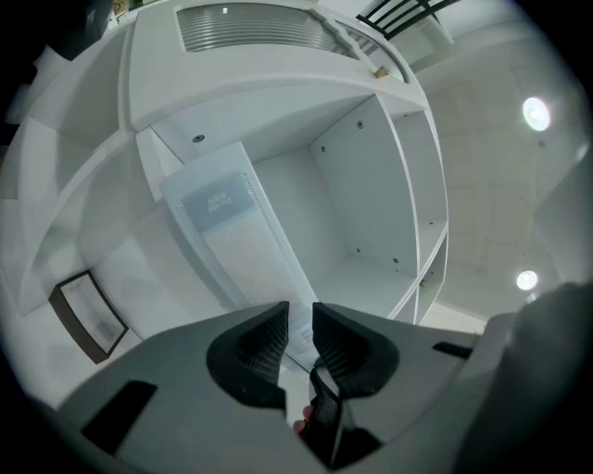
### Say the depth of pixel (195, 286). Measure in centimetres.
29.6cm

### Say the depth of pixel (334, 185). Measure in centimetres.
36.5cm

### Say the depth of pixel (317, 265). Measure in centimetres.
42.0cm

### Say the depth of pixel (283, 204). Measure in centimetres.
35.6cm

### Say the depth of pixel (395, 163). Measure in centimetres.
20.2cm

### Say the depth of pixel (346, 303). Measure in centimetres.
30.5cm

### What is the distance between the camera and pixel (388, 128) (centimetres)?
17.5cm

